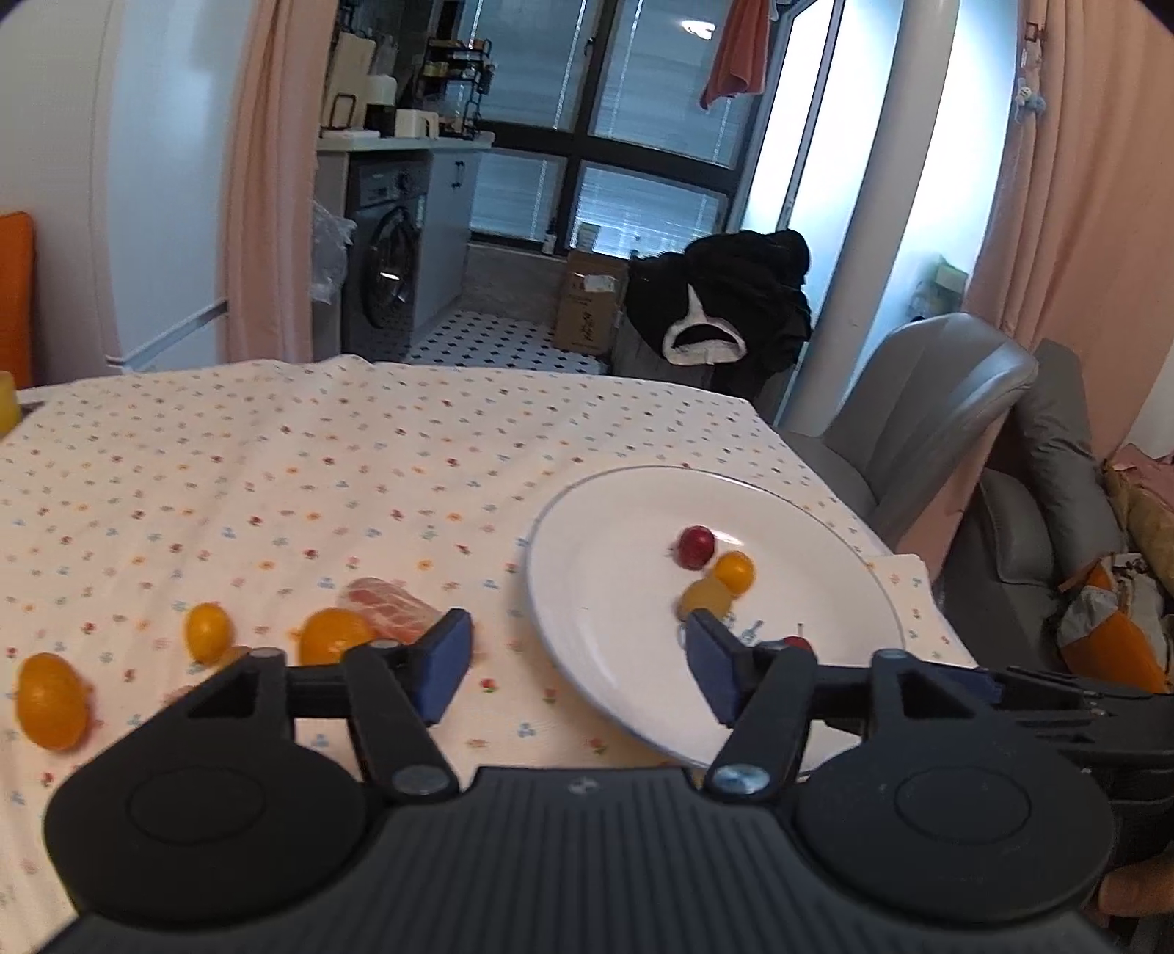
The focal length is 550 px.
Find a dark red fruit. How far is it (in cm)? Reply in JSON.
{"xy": [695, 546], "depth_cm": 30.6}
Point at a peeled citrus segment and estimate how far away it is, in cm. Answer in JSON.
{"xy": [389, 606], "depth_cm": 23.1}
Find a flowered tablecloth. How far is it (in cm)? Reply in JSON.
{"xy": [294, 470], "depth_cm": 32.0}
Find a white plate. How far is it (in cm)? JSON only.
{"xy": [588, 588], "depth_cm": 27.9}
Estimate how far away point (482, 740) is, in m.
0.21
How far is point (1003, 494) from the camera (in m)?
1.02
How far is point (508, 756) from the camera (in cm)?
20.4
